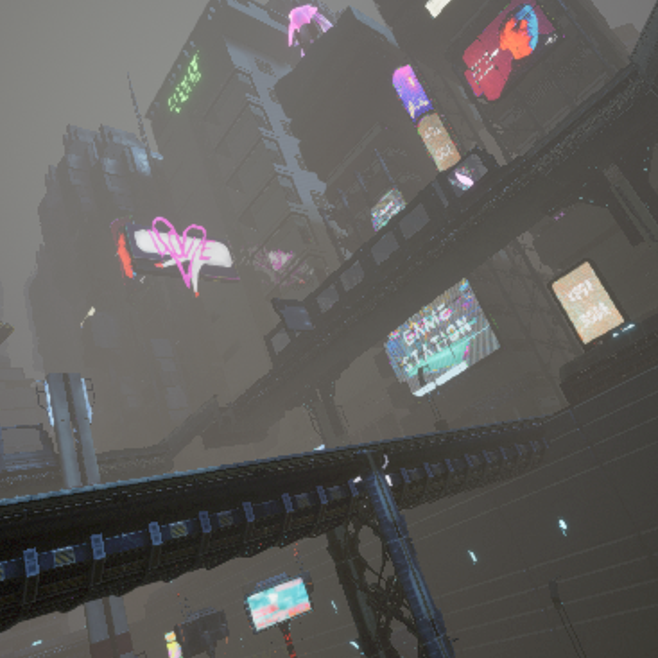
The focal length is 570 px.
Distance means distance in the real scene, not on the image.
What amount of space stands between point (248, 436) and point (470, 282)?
2410cm

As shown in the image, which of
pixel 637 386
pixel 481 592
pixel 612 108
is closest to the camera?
pixel 637 386

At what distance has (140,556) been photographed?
43.9 feet

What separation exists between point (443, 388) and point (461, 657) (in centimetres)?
1913

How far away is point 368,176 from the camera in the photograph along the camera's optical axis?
5365 centimetres

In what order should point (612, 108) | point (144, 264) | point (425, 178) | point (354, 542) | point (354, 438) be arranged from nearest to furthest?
point (354, 542), point (612, 108), point (425, 178), point (354, 438), point (144, 264)

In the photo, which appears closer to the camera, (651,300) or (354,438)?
(651,300)

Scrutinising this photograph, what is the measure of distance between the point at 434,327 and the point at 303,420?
23.7 m

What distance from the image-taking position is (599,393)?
26.6 m

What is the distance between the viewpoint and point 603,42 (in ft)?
125

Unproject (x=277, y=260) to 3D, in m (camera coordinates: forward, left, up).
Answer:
(69.13, 6.18, 8.17)

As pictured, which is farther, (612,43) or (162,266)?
(162,266)

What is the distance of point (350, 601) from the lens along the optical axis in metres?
19.1

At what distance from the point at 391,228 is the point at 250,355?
1533 inches

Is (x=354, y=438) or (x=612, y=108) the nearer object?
(x=612, y=108)

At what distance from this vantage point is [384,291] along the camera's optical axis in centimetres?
3680

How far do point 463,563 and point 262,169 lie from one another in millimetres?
54412

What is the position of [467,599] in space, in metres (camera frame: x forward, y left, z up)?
(30.82, -7.50, -14.66)

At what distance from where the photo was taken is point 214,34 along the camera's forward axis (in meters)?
79.9

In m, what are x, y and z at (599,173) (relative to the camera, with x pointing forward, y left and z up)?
(30.08, -14.31, 8.22)

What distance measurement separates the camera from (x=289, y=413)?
6558 centimetres

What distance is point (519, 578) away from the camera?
1130 inches

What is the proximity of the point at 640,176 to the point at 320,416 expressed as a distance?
26677 mm
